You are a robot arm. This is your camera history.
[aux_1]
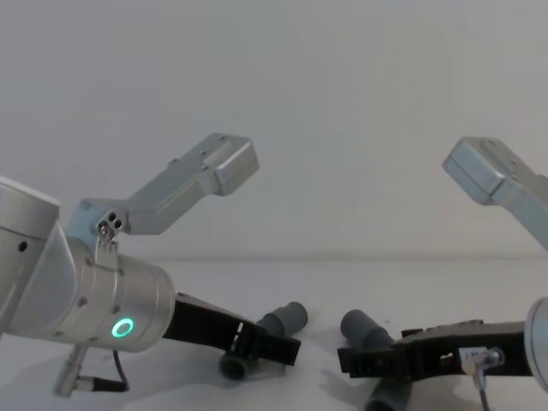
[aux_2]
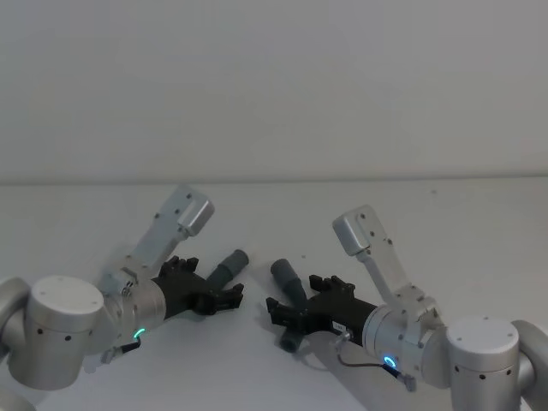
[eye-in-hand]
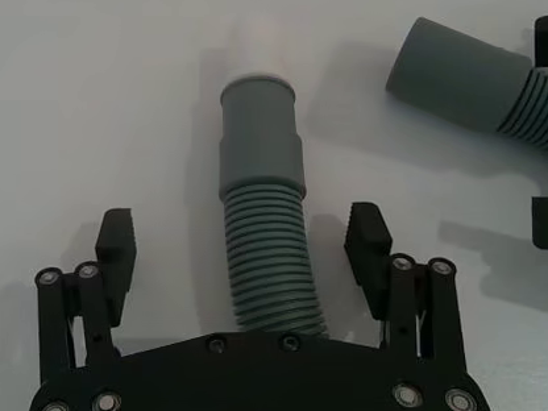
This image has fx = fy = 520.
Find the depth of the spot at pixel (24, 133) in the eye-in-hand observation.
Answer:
6.3 inches.
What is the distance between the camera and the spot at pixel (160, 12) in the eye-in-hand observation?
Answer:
7.1 inches.
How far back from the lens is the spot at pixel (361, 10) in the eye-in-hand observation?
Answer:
7.0 inches.
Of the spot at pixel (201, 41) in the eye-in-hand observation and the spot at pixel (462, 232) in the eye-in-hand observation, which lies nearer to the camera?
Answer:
The spot at pixel (462, 232) in the eye-in-hand observation.
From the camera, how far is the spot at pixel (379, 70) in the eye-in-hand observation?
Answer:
6.6 inches.
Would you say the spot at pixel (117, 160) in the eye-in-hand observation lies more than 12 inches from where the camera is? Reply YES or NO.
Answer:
NO.
